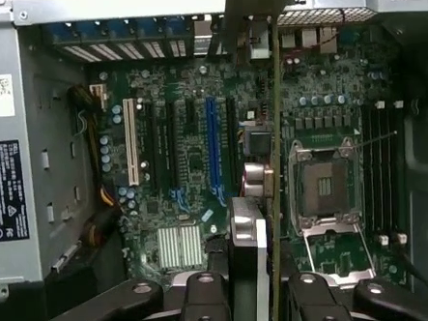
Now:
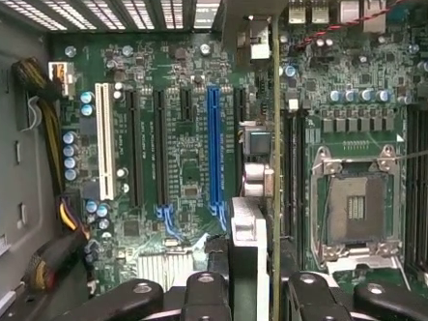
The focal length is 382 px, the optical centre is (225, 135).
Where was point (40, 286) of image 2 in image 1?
[92, 243]
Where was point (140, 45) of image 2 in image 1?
[154, 69]
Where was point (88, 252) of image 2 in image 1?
[121, 225]
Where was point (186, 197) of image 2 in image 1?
[193, 182]
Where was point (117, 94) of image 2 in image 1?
[139, 106]
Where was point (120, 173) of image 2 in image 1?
[143, 165]
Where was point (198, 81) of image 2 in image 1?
[199, 94]
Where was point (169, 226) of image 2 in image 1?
[181, 204]
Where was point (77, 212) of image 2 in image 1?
[112, 194]
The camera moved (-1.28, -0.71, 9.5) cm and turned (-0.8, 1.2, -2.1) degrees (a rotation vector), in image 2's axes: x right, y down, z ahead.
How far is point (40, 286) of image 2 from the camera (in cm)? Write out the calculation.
Match in image 1: (92, 243)
Lens distortion: small
Corrected for the turn = (92, 243) rotated by (0.8, -1.2, 2.1) degrees = (80, 233)
Parallax in y = 233 − 286 = -53 px
Pixels from centre = 233 − 135 = 98 px
Depth = (focal length × move down − pixels from centre × move ahead) / parallax = (382 × (-0.71) − 98 × 9.5) / (-53) = (-271.22 − 931) / (-53) = -1202.22 / (-53) = 22.7 cm
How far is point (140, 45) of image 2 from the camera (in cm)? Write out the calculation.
Match in image 1: (154, 69)
Lens distortion: small
Corrected for the turn = (154, 69) rotated by (0.8, -1.2, 2.1) degrees = (148, 60)
Parallax in y = 60 − 45 = 15 px
Pixels from centre = 60 − 135 = -75 px
Depth = (focal length × move down − pixels from centre × move ahead) / parallax = (382 × (-0.71) − (-75) × 9.5) / 15 = (-271.22 − (-712.5)) / 15 = 441.28 / 15 = 29.4 cm
